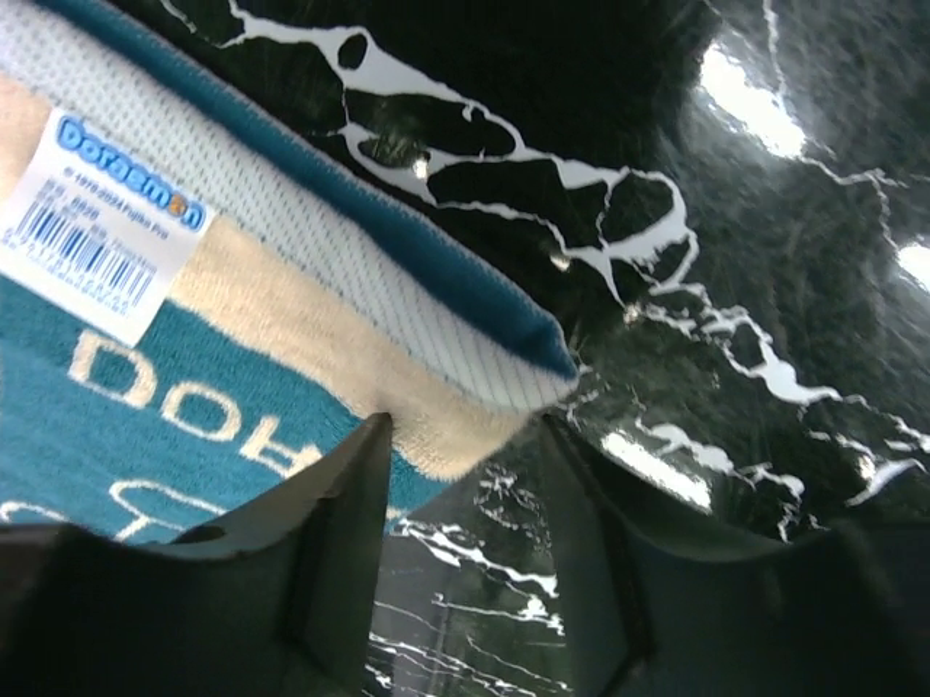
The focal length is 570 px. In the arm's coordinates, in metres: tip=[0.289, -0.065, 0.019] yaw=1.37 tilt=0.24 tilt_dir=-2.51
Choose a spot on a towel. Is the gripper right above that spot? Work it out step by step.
Towel: at (321, 308)
Where the gripper would land: (464, 428)
Offset right in the image ≈ -0.033 m
Offset up in the image ≈ 0.034 m
Image right, in the arm's axes = (cos(yaw), sin(yaw)) = (cos(1.37), sin(1.37)) = (0.199, 0.980)
Image up, in the arm's axes = (-sin(yaw), cos(yaw)) = (-0.980, 0.199)
Move = offset right × image right + offset up × image up = -0.033 × (0.199, 0.980) + 0.034 × (-0.980, 0.199) = (-0.040, -0.026) m
Target = tip + move = (0.289, -0.065) + (-0.040, -0.026) = (0.249, -0.091) m
Distance to move = √((-0.040)² + (-0.026)²) = 0.048 m
Lined up (within 0.02 m)? 0.048 ≥ 0.02, so no
